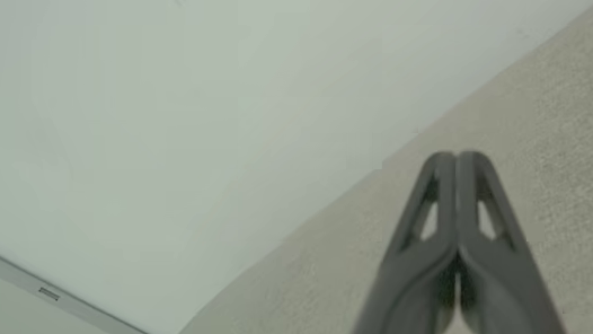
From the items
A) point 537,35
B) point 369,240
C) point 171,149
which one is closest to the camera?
point 369,240

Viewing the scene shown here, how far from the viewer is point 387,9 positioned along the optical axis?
0.641 metres

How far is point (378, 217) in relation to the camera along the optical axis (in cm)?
45.6

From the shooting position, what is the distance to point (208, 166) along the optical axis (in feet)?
2.935

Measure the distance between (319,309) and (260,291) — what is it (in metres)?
0.172

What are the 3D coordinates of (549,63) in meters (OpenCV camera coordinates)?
(0.184, -0.077, 0.375)

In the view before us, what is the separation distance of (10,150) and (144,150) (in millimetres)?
230

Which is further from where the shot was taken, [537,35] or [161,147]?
[161,147]

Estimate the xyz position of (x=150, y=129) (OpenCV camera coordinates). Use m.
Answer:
(-0.203, -0.057, 0.879)

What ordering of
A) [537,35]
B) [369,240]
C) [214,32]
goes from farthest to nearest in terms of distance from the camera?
[214,32]
[537,35]
[369,240]

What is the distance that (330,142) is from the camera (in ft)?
2.597

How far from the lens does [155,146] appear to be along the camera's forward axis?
89.8 centimetres

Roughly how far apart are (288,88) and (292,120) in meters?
0.051

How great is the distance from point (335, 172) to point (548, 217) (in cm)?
56.6

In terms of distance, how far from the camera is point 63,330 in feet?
3.958

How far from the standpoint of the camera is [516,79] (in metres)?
0.407

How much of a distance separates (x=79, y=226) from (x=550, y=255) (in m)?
0.962

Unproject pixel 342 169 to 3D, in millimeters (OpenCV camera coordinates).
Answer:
(66, 3, 817)

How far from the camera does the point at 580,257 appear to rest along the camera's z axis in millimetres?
229

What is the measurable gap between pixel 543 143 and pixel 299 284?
0.904 feet

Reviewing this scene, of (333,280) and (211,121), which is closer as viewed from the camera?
(333,280)

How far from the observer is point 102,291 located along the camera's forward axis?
1.200m

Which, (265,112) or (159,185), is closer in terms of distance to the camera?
(265,112)
